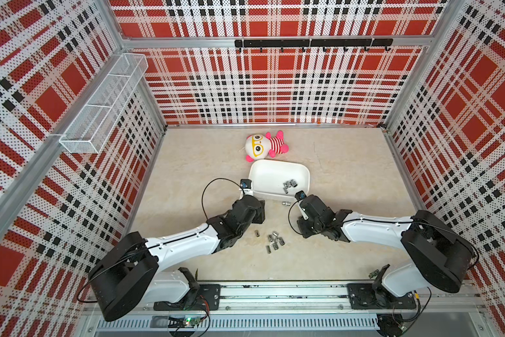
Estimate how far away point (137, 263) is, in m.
0.473
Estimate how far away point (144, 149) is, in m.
1.114
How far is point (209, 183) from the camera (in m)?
0.707
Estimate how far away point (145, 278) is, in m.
0.417
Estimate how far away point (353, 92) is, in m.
1.142
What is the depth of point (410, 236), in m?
0.460
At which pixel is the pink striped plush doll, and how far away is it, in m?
(258, 146), 1.054 m
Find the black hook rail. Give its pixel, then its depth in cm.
(259, 44), 89.8 cm
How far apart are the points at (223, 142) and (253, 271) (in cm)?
59.9
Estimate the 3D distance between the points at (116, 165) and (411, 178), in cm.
125.1
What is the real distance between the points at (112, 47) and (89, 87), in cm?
22.3
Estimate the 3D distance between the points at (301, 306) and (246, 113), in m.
0.871
